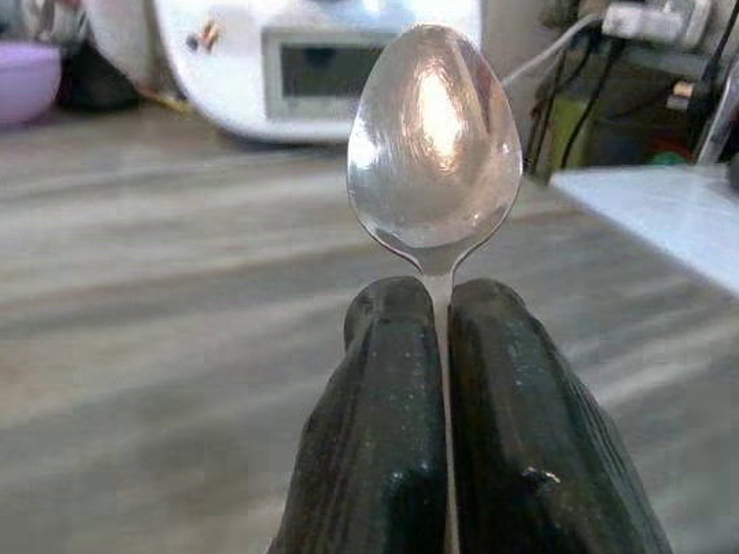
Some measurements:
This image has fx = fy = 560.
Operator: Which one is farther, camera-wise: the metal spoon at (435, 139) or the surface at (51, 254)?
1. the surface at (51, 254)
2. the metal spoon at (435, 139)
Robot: 1. the surface at (51, 254)
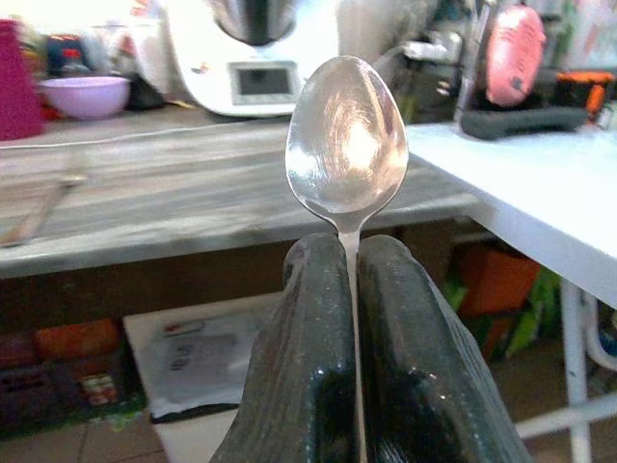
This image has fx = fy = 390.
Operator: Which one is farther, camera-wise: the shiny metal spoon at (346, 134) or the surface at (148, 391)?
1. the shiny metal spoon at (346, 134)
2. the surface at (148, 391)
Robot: 2. the surface at (148, 391)
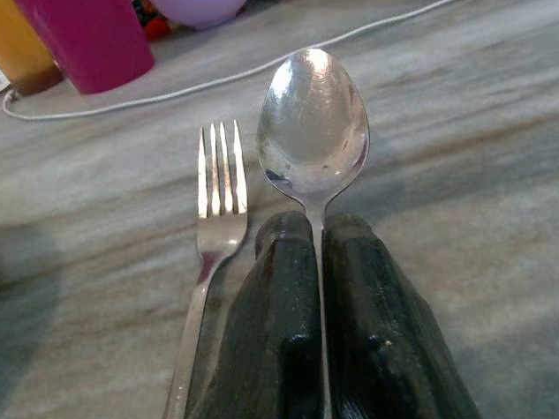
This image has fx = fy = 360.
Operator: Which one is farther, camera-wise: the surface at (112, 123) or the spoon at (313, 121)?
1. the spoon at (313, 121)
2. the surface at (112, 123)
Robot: 2. the surface at (112, 123)
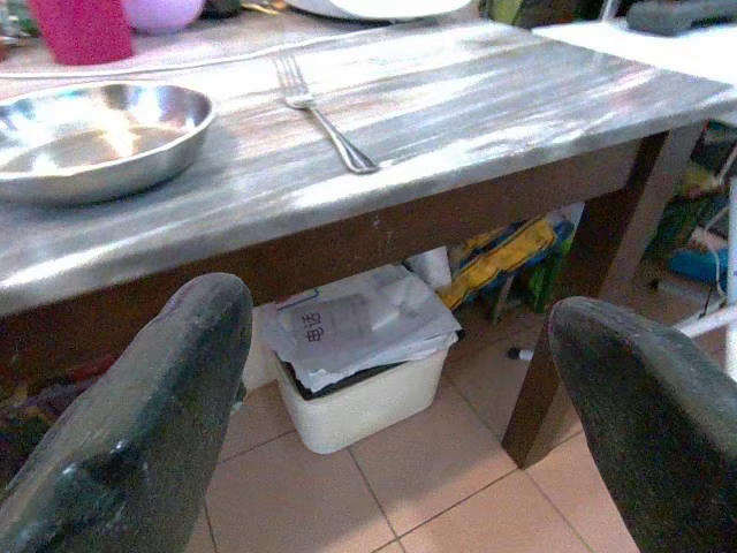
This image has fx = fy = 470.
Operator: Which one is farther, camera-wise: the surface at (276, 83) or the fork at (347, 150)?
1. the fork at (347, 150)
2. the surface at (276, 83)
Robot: 2. the surface at (276, 83)
